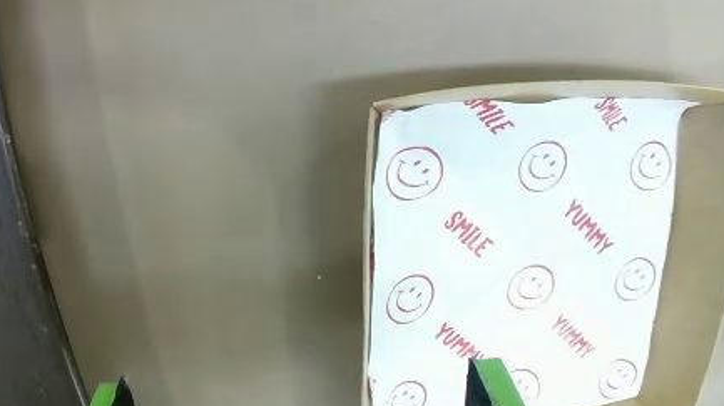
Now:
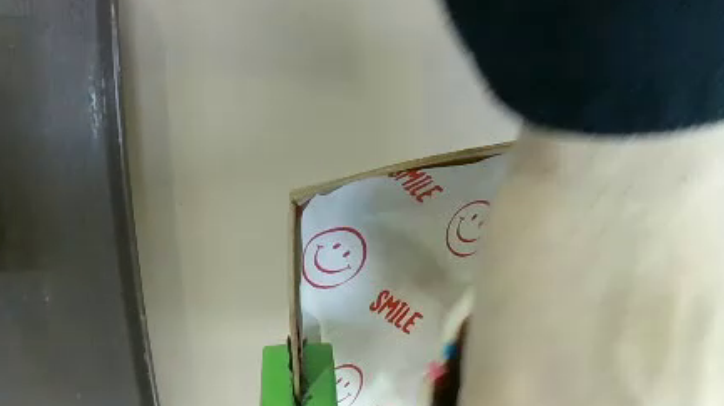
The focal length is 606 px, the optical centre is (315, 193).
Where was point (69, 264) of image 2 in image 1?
out of view
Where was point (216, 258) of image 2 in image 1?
[158, 22]
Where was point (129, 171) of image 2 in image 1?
out of view
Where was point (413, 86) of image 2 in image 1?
out of view
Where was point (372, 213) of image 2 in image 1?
moved
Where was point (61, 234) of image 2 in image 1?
out of view
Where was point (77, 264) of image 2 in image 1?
out of view
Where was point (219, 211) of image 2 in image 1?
out of view
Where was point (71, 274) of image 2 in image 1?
out of view
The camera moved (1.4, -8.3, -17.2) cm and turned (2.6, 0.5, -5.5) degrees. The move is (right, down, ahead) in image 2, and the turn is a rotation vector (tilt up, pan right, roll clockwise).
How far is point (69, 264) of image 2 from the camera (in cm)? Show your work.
Match in image 1: out of view, so can't triangulate
Depth by eye: about 33.1 cm
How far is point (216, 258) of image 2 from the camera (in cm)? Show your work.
Match in image 1: (158, 22)
Lens distortion: too large to triangulate
Depth by eye: about 34.0 cm
